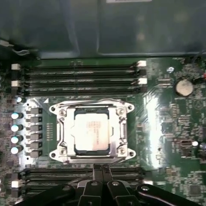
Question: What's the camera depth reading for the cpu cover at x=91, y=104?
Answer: 207 mm

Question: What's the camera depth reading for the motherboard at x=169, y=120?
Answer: 212 mm

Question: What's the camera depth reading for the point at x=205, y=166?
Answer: 210 mm

